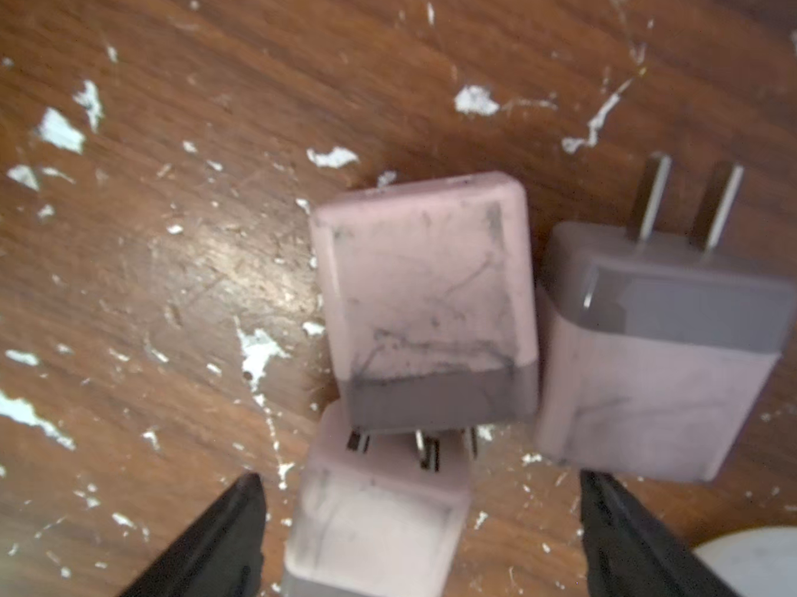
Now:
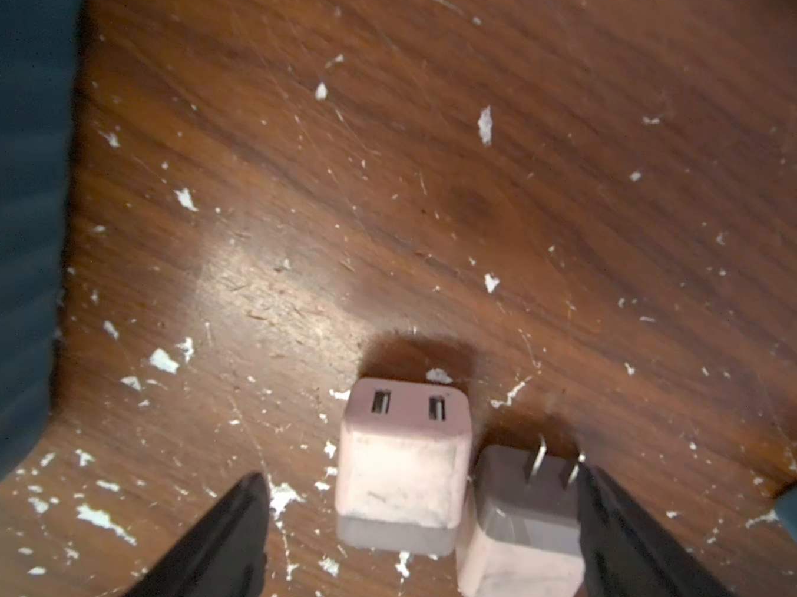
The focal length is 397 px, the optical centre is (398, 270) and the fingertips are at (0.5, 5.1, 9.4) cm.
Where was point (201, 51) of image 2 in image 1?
out of view
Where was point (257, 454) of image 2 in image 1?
[214, 283]
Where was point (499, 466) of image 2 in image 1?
[585, 236]
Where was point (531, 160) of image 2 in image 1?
out of view
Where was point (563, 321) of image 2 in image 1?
out of view
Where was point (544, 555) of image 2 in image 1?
[684, 355]
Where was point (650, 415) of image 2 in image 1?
out of view
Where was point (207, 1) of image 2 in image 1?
out of view
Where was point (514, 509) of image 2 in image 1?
[623, 265]
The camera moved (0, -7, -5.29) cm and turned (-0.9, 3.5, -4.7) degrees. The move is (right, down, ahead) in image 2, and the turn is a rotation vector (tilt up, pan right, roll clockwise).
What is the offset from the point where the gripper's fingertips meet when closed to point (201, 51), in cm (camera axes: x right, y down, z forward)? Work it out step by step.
Match in image 1: out of view, so can't triangulate
Depth ≈ 11.1 cm
Right of the camera ≈ -5.5 cm
Down from the camera ≈ -5.7 cm
From the fingertips = (right, down, depth) - fingertips = (-5.5, -5.7, 11.1) - (0.5, 5.1, 9.4) = (-6.0, -10.8, 1.7) cm
Between the fingers? no
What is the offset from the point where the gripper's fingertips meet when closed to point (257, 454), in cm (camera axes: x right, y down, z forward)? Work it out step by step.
Match in image 1: (214, 283)
Lens distortion: small
With the camera's turn undone = (214, 283) rotated by (0.9, -3.5, 4.7) degrees = (183, 260)
Parallax in y = 260 - 454 = -194 px
Pixels from centre = 260 - 270 = -10 px
Depth = (focal length · move down - pixels from centre · move ahead) / parallax = (397 · (-7) - (-10) · (-5.29)) / (-194) = (-2779 - 52.9) / (-194) = -2831.9 / (-194) = 14.6 cm
Right of the camera ≈ -5.2 cm
Down from the camera ≈ 6.3 cm
From the fingertips = (right, down, depth) - fingertips = (-5.2, 6.3, 14.6) - (0.5, 5.1, 9.4) = (-5.7, 1.2, 5.2) cm
Between the fingers? no
